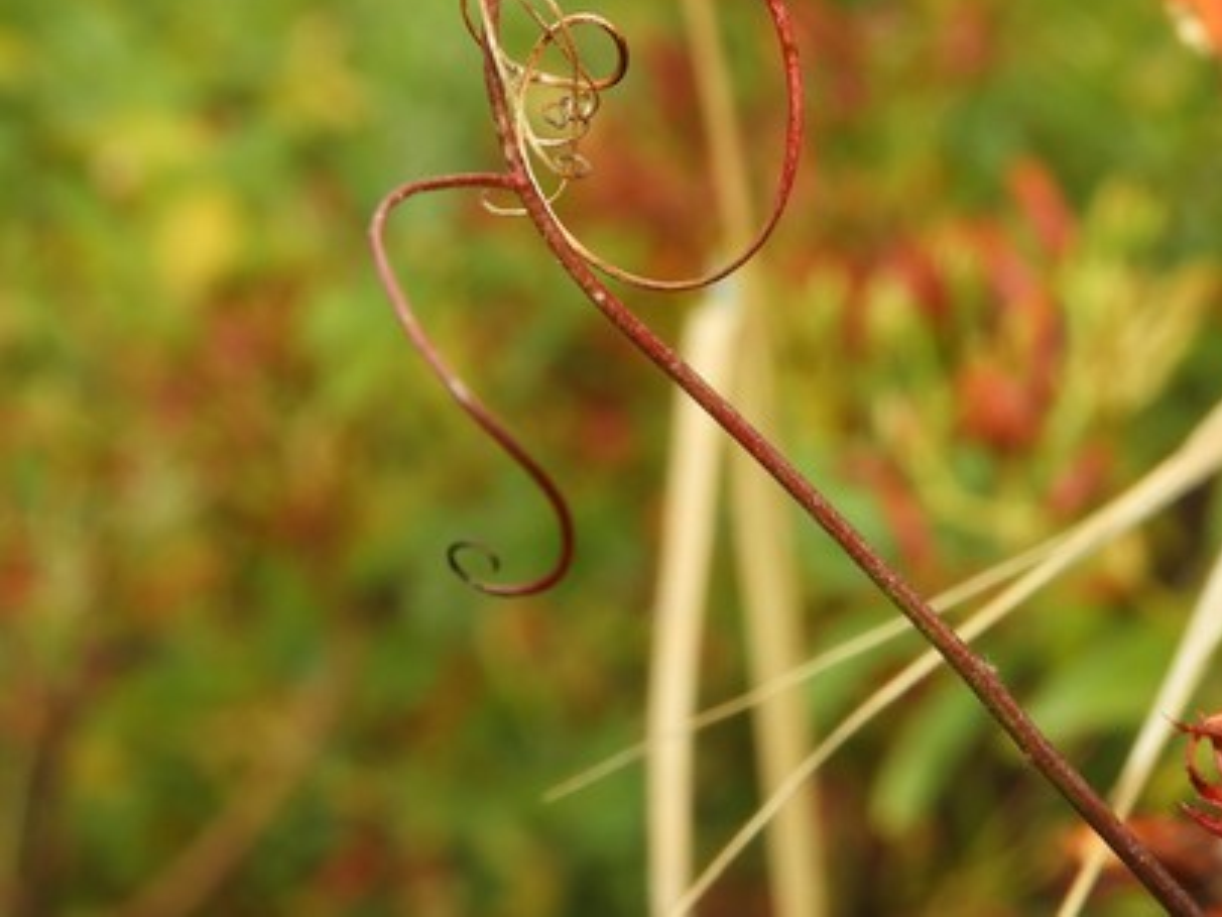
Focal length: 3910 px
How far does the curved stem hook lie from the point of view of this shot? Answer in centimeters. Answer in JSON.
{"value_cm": 25}
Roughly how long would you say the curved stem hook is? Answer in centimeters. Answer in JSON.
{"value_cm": 3}
